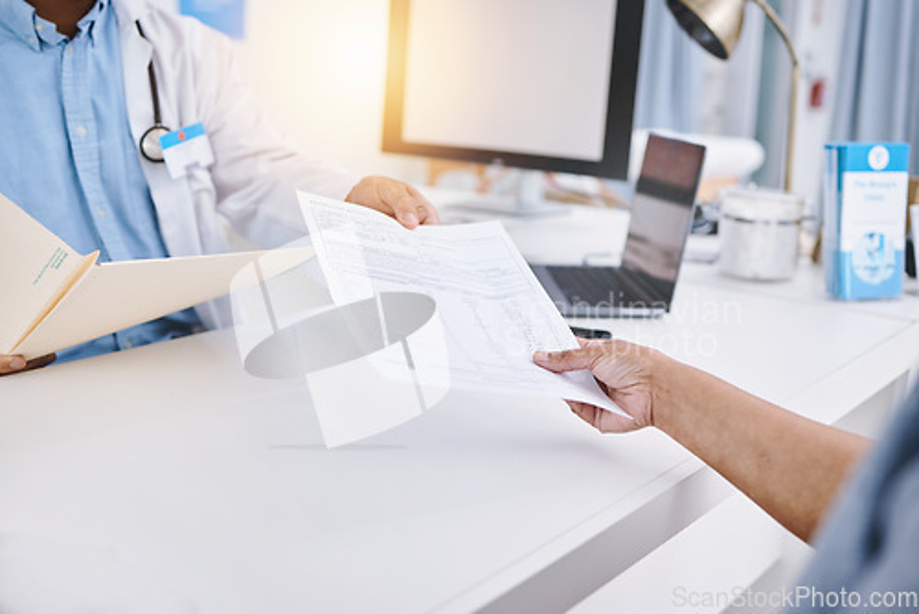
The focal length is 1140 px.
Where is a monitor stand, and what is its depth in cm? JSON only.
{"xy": [515, 201], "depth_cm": 186.0}
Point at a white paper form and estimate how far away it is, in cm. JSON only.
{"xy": [458, 293], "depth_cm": 93.5}
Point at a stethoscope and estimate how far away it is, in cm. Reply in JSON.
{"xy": [158, 125], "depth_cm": 128.2}
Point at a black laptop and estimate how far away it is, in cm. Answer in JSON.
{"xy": [640, 245], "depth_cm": 130.2}
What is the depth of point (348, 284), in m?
0.87
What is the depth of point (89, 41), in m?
1.25
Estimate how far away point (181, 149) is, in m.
1.30
